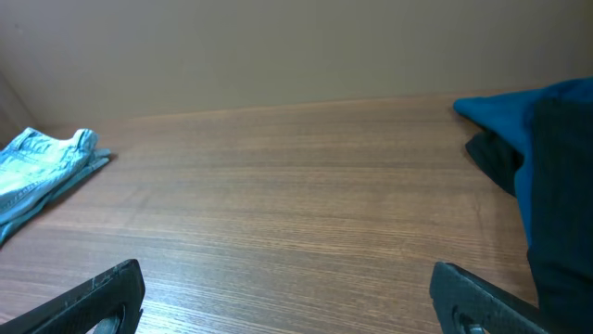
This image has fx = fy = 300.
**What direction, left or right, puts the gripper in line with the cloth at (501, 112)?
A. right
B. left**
A

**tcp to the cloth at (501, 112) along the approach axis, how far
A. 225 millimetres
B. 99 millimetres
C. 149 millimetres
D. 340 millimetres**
D

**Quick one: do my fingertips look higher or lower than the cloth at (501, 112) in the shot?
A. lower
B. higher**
A

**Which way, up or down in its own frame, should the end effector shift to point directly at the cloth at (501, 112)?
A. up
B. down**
B

